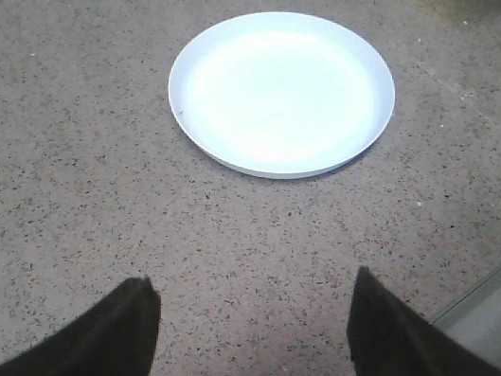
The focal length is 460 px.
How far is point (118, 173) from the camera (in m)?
0.35
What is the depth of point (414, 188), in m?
0.35
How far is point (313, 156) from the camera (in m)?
0.36
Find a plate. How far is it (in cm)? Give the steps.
Location: (282, 95)
Edges: (169, 95), (394, 95)
Span in pixels = 394 − 169 = 225 px
Real span ≈ 18.1 cm
Distance from the camera = focal length × real span ÷ span in pixels = 460 × 18.1 ÷ 225 = 37.0 cm
